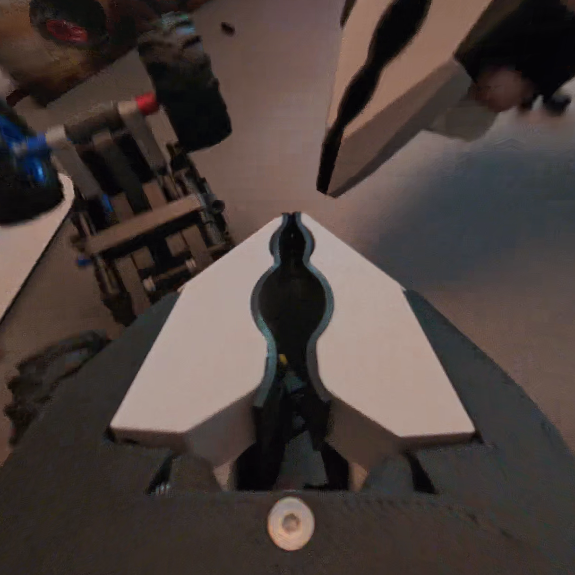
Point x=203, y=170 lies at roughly 27.2 cm from the camera.
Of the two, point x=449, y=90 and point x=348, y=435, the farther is point x=449, y=90.
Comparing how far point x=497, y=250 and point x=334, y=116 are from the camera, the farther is point x=497, y=250.
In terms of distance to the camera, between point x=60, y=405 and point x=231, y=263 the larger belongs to point x=231, y=263.
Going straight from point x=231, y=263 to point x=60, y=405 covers 5.1 cm.
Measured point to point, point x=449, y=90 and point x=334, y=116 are 4.3 cm apart.
